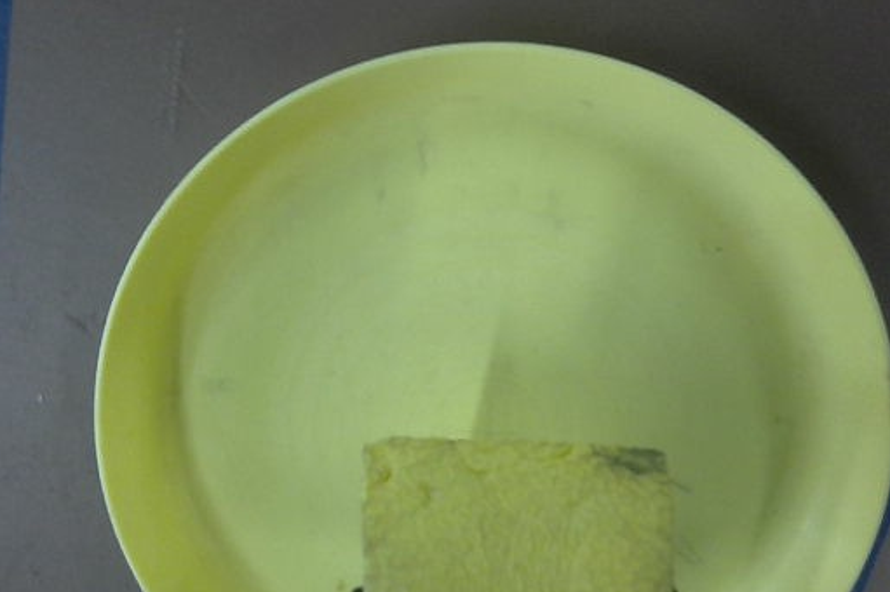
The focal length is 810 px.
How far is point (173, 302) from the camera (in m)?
0.194
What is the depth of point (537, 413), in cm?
20.5
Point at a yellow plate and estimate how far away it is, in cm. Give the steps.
Position in the image: (462, 241)
Opposite edges: (97, 378), (887, 343)
Apparent size = √((887 - 97)² + (378 - 343)²) = 791 px
Real size ≈ 18.0 cm
Depth = focal length × real size / apparent size = 810 × 18.0 / 791 = 18.4 cm
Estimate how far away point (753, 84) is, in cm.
18.3
